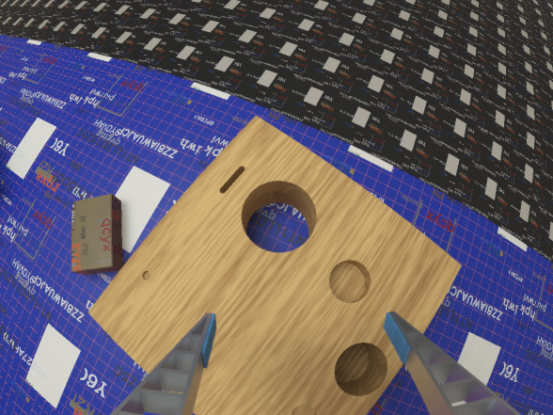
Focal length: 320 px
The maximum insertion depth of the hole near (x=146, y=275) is 0.4 centimetres.
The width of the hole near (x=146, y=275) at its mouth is 0.6 centimetres.
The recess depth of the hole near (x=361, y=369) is 4.6 centimetres.
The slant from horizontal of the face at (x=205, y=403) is 0°.
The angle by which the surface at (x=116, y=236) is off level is 89°.
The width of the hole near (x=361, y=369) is 3.8 centimetres.
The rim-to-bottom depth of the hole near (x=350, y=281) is 1.5 centimetres.
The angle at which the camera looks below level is 71°.
